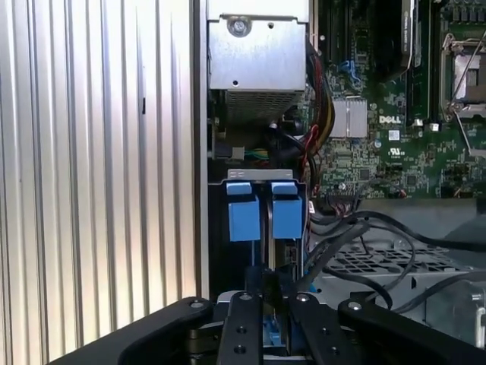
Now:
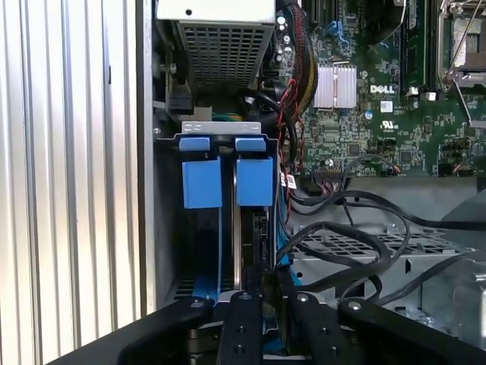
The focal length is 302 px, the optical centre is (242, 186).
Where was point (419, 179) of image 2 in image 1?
[423, 201]
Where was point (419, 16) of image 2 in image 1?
[423, 56]
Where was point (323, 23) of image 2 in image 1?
[337, 61]
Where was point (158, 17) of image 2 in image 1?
[210, 87]
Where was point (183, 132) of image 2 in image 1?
[229, 178]
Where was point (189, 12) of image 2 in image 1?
[235, 83]
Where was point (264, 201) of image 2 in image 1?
[295, 235]
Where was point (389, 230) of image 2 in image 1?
[396, 246]
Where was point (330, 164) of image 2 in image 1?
[343, 188]
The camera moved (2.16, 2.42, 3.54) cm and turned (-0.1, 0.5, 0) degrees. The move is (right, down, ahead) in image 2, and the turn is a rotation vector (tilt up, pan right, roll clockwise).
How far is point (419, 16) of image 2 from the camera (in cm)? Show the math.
Match in image 1: (423, 56)
Lens distortion: small
Without the rotation = (423, 56) rotated by (0.1, -0.5, 0) degrees = (420, 56)
Parallax in y = 56 − 16 = 40 px
Pixels from centre = 56 − 186 = -130 px
Depth = (focal length × move down − pixels from centre × move ahead) / parallax = (302 × 2.42 − (-130) × 3.54) / 40 = (730.84 − (-460.2)) / 40 = 1191.04 / 40 = 29.8 cm
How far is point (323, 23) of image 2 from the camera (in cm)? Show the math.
Match in image 1: (337, 61)
Lens distortion: small
Without the rotation = (337, 61) rotated by (0.1, -0.5, 0) degrees = (334, 61)
Parallax in y = 61 − 23 = 38 px
Pixels from centre = 61 − 186 = -125 px
Depth = (focal length × move down − pixels from centre × move ahead) / parallax = (302 × 2.42 − (-125) × 3.54) / 38 = (730.84 − (-442.5)) / 38 = 1173.34 / 38 = 30.9 cm
